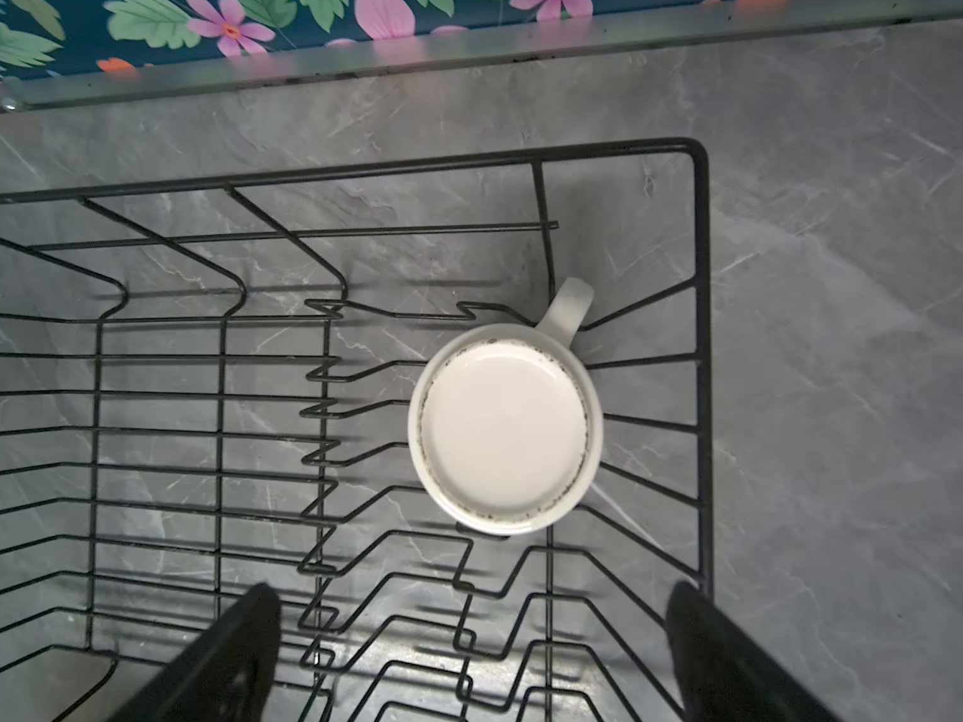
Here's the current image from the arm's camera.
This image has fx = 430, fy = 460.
Suppose the image is mirrored so that its left and right trade places. Is the dish rack at (23,586) then on the left or right side?
1. right
2. left
Answer: 1
For someone facing the lens head-on, which arm, left or right, could reach the dish rack at (23,586) without crossing their body?
1. left
2. right
Answer: 2
